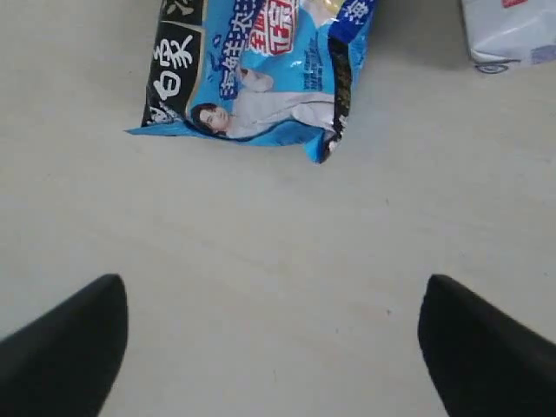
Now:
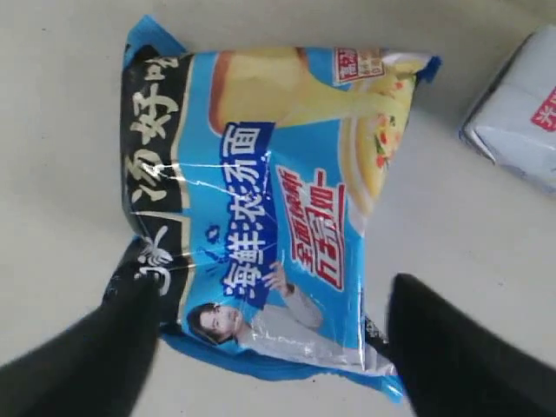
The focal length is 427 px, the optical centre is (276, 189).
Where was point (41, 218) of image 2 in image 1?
[139, 222]
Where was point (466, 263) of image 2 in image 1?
[496, 151]
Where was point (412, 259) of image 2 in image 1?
[443, 163]
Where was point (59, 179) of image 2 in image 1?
[149, 186]
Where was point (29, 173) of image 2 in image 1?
[128, 188]
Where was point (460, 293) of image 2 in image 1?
[497, 181]
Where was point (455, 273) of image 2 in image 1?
[487, 163]
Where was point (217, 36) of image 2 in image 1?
hidden
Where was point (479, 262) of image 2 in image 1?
[508, 146]
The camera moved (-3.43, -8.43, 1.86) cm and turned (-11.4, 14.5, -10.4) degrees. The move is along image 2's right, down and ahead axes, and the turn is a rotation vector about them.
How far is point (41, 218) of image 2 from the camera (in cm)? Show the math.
Match in image 1: (139, 222)
Lens distortion: small
Corrected for the turn = (139, 222) rotated by (11.4, -14.5, 10.4) degrees = (8, 96)
Shift in y = 96 - 218 = -122 px
Pixels from centre = 96 - 189 = -93 px
Depth = (focal length * move down - pixels from centre * move ahead) / shift = (427 * (-8.43) - (-93) * 1.86) / (-122) = (-3599.61 - (-172.98)) / (-122) = -3426.63 / (-122) = 28.1 cm
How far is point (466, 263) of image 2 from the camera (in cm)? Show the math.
Match in image 1: (496, 151)
Lens distortion: small
Corrected for the turn = (496, 151) rotated by (11.4, -14.5, 10.4) degrees = (387, 99)
Shift in y = 99 - 263 = -164 px
Pixels from centre = 99 - 189 = -90 px
Depth = (focal length * move down - pixels from centre * move ahead) / shift = (427 * (-8.43) - (-90) * 1.86) / (-164) = (-3599.61 - (-167.4)) / (-164) = -3432.21 / (-164) = 20.9 cm
